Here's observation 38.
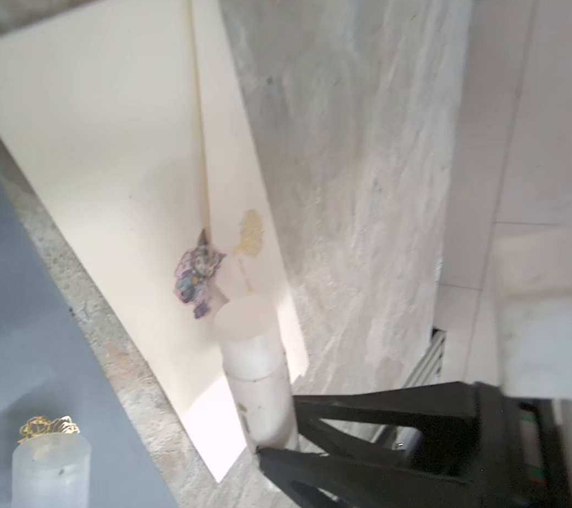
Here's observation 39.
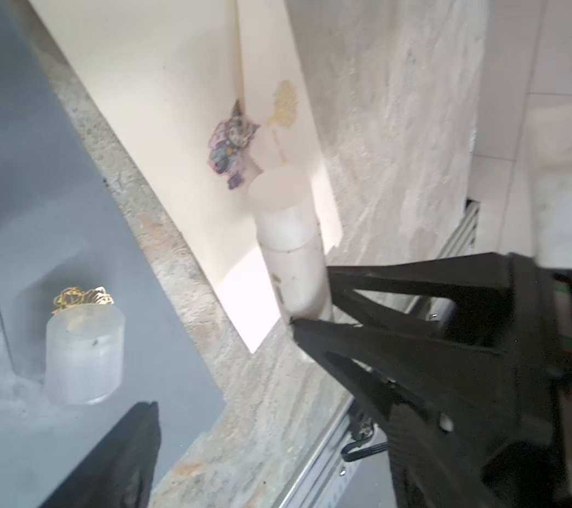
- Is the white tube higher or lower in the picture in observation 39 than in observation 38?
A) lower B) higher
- B
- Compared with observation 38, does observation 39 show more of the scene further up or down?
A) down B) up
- A
